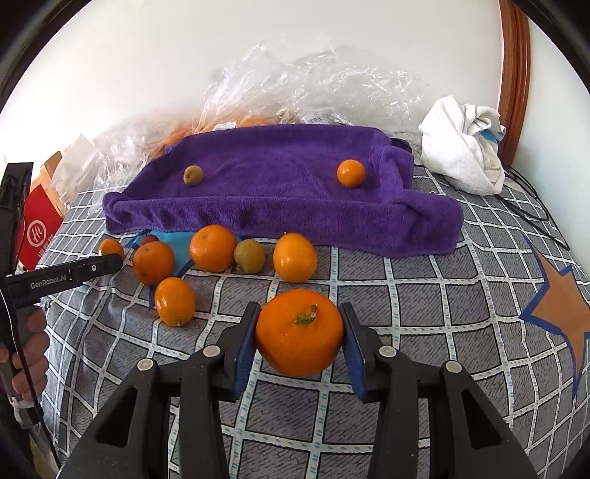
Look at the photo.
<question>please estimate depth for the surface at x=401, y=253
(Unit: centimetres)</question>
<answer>It's 17cm away.</answer>
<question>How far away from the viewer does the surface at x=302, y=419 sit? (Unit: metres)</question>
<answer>It's about 0.10m away.</answer>
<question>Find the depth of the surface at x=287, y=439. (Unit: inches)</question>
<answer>That's 4in.</answer>
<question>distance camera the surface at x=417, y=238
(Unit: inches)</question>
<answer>Somewhere near 7in.</answer>
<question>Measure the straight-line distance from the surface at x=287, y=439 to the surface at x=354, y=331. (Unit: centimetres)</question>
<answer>It comes to 7cm.</answer>
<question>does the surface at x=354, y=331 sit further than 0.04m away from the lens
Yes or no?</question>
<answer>yes</answer>
